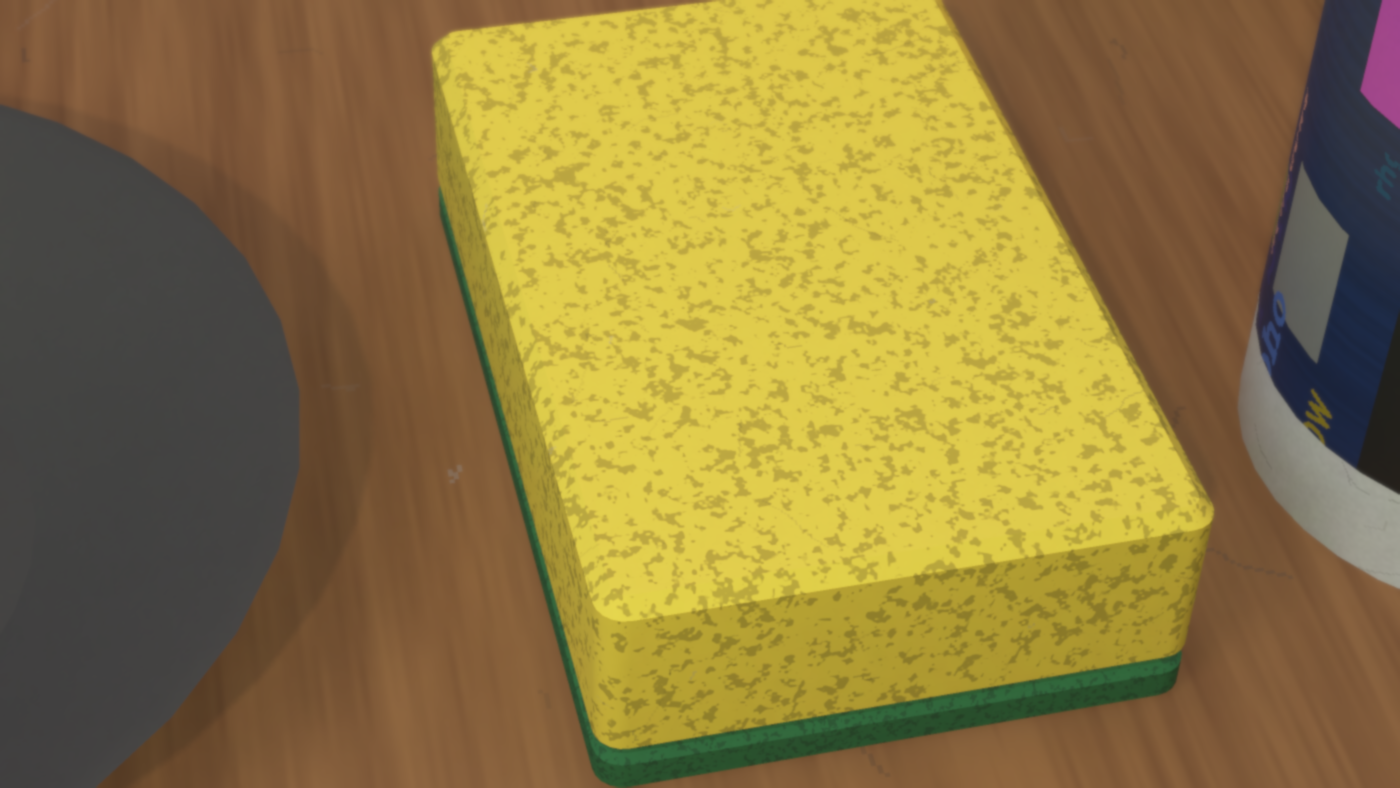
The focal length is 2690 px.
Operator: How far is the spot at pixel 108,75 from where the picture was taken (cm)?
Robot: 41.4cm
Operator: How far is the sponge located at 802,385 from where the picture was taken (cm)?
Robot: 32.0cm
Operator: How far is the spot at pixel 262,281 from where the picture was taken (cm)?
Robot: 37.9cm
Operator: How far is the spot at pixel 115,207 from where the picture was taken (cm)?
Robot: 36.1cm
